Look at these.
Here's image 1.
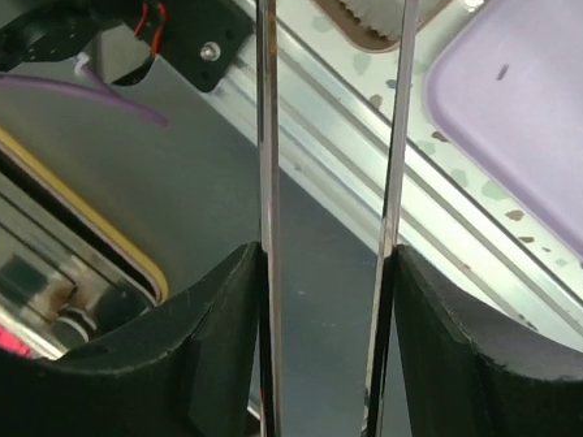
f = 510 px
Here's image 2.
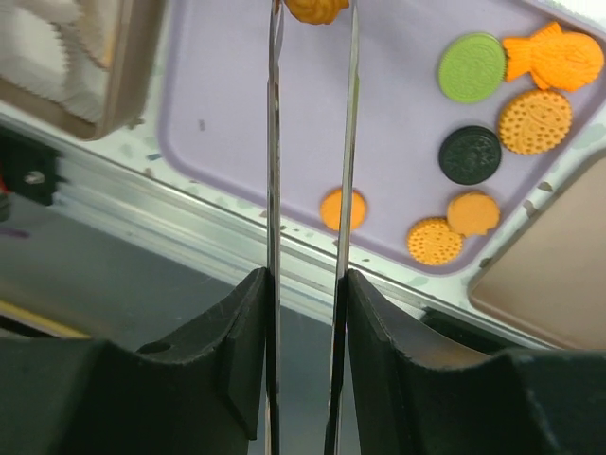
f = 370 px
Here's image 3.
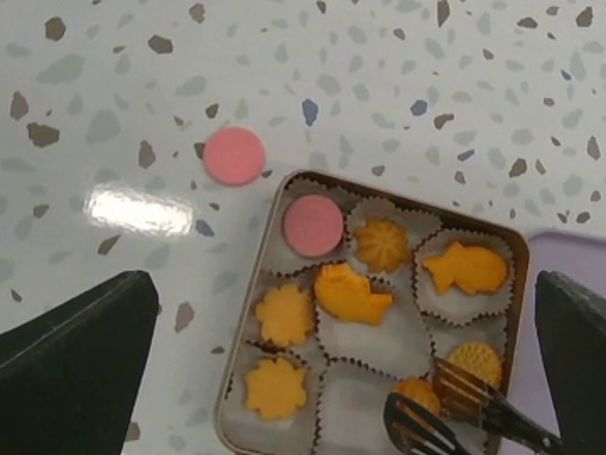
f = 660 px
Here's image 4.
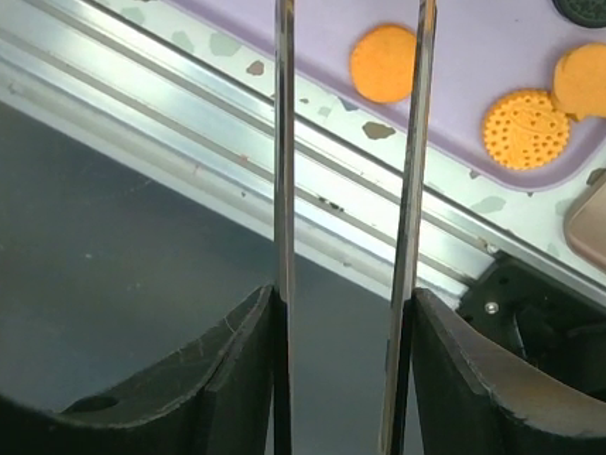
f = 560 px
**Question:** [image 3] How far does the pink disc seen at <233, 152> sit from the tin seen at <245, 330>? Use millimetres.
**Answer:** 129 mm

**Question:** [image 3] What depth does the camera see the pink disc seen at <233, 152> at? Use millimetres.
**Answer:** 494 mm

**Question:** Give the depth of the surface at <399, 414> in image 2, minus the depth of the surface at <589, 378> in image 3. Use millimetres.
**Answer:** -51 mm

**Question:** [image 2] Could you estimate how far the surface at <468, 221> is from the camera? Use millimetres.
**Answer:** 310 mm

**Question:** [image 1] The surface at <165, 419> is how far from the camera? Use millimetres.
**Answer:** 65 mm

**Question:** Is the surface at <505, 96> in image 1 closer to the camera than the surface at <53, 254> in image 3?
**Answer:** yes

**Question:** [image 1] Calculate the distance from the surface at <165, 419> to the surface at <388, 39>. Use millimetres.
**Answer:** 259 mm

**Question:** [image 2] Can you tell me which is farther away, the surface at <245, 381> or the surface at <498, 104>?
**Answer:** the surface at <498, 104>

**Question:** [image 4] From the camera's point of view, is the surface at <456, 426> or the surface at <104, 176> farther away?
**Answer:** the surface at <104, 176>

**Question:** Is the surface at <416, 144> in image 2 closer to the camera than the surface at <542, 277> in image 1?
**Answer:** yes

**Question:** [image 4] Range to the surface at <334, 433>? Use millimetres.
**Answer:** 487 mm

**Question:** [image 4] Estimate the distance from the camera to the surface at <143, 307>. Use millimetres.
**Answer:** 445 mm

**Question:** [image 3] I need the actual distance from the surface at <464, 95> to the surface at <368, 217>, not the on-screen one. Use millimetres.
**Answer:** 139 mm

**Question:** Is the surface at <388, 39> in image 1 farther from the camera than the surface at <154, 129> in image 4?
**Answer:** no

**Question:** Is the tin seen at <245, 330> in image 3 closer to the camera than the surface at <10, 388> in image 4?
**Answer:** yes

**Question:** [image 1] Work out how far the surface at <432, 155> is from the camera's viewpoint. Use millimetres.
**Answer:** 336 mm

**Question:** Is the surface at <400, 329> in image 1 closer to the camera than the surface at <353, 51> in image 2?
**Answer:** yes

